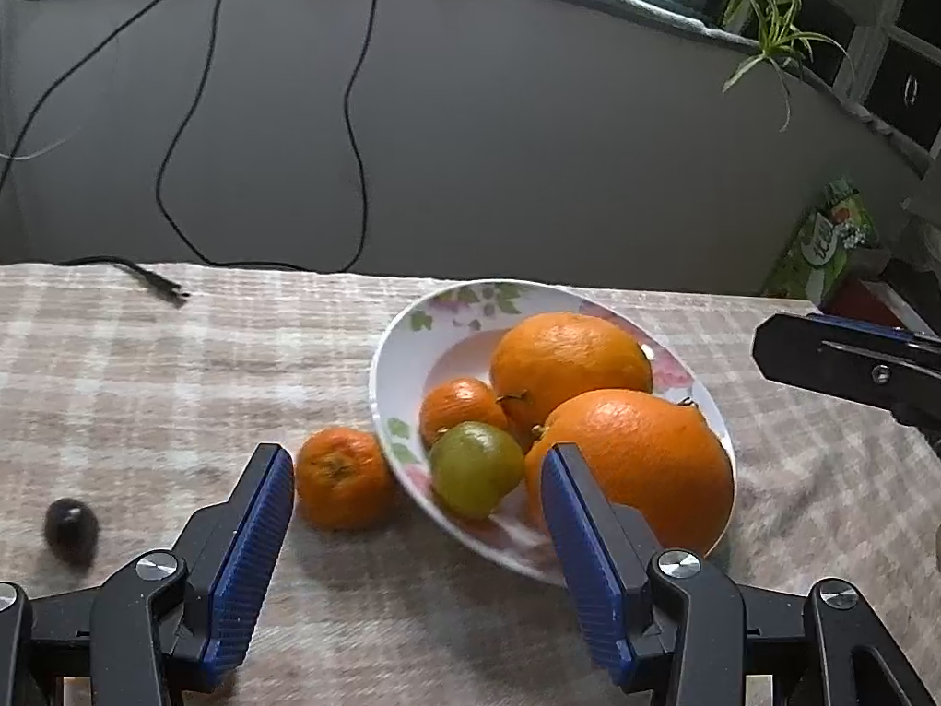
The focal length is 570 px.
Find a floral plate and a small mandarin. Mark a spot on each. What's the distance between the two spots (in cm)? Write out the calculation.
Floral plate: at (406, 334), depth ~ 26.3 cm
Small mandarin: at (462, 407), depth ~ 21.8 cm
Difference across the image ~ 3.5 cm
Depth difference = 26.3 - 21.8 = 4.5 cm
Total distance = sqrt(difference across the image**2 + depth difference**2) = sqrt(3.5**2 + 4.5**2) = 5.7 cm
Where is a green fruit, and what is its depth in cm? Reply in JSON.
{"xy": [476, 467], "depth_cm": 18.8}
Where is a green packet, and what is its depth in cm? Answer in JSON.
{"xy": [830, 241], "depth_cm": 76.6}
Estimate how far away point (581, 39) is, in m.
0.54
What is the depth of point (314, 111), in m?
0.53
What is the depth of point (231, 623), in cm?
7.3
